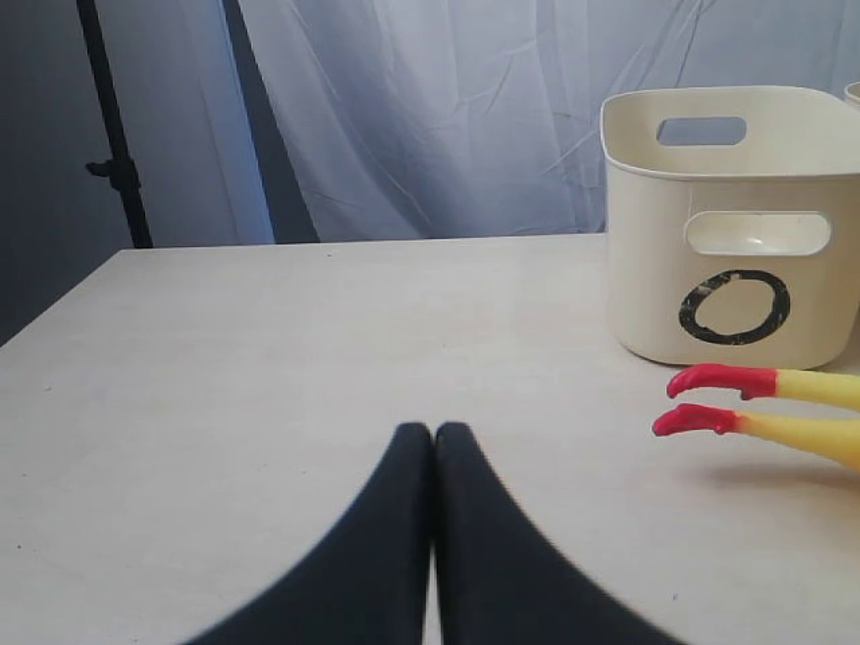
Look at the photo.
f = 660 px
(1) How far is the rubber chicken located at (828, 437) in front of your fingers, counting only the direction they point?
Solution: 0.201m
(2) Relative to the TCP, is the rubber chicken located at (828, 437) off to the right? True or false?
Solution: True
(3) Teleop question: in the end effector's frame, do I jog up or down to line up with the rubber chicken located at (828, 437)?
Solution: Down
